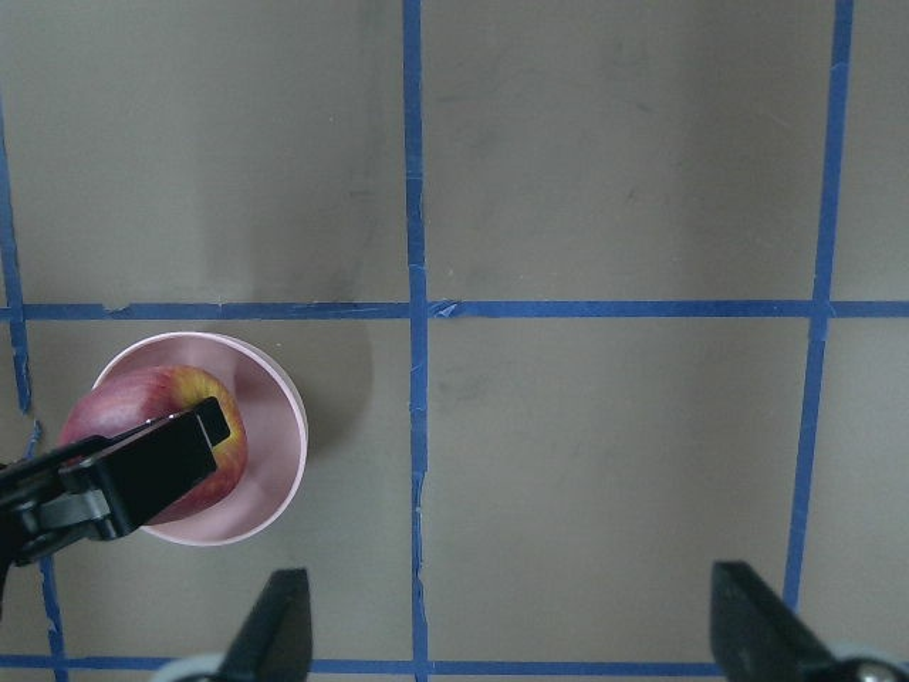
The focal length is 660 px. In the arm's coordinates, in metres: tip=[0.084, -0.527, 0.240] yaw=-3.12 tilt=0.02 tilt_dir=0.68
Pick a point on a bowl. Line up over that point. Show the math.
Bowl: at (270, 401)
Going straight down, the gripper lands at: (487, 393)
Error right in the image ≈ -0.129 m
Error up in the image ≈ -0.001 m
Image right, in the arm's axes = (cos(yaw), sin(yaw)) = (cos(-3.12), sin(-3.12)) = (-1.000, -0.022)
Image up, in the arm's axes = (-sin(yaw), cos(yaw)) = (0.022, -1.000)
Move = error right * image right + error up * image up = -0.129 * (-1.000, -0.022) + (-0.001) * (0.022, -1.000) = (0.129, 0.004) m
New position = tip + move = (0.084, -0.527) + (0.129, 0.004) = (0.213, -0.523) m
Length of the move = sqrt(0.129^2 + 0.004^2) = 0.129 m
Lined up before moving (within 0.02 m)? 0.129 >= 0.02, so no
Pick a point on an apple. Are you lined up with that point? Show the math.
Apple: at (137, 397)
Going straight down, the gripper lands at: (487, 393)
Error right in the image ≈ -0.163 m
Error up in the image ≈ 0.021 m
Image right, in the arm's axes = (cos(yaw), sin(yaw)) = (cos(-3.12), sin(-3.12)) = (-1.000, -0.022)
Image up, in the arm's axes = (-sin(yaw), cos(yaw)) = (0.022, -1.000)
Move = error right * image right + error up * image up = -0.163 * (-1.000, -0.022) + 0.021 * (0.022, -1.000) = (0.163, -0.017) m
New position = tip + move = (0.084, -0.527) + (0.163, -0.017) = (0.247, -0.544) m
Length of the move = sqrt(0.163^2 + (-0.017)^2) = 0.164 m
Lined up (within 0.02 m)? 0.164 >= 0.02, so no
